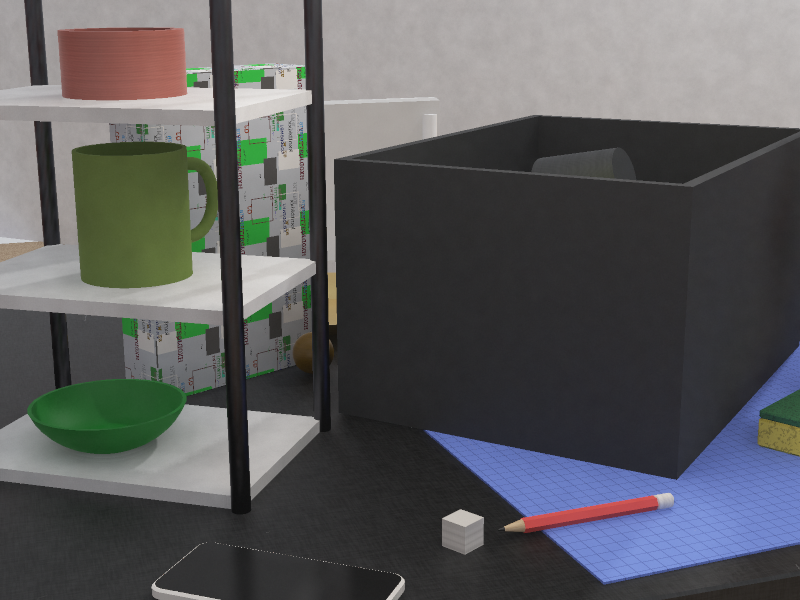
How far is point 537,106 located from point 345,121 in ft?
6.44

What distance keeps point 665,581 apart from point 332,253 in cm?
157.5

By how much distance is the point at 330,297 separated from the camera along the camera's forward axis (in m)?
1.42

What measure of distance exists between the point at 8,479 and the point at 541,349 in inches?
16.35

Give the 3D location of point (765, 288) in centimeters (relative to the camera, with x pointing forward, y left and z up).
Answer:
(107.5, -32.4, 1.0)

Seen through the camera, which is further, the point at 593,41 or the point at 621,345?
the point at 593,41

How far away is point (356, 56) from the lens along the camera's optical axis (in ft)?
14.23

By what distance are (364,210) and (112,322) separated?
467 millimetres

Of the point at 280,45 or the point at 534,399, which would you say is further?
the point at 280,45

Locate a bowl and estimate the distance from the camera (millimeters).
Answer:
(107, 412), 998 millimeters

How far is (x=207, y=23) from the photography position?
4.58 m

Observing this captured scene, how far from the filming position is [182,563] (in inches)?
29.96

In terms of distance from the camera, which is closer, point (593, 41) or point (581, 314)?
point (581, 314)

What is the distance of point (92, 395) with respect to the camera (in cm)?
100.2

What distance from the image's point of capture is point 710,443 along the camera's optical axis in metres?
0.97

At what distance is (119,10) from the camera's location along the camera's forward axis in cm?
475.3

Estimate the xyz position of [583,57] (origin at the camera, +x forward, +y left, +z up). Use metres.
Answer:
(3.970, -0.602, 0.795)

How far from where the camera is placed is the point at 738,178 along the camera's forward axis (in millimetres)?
949
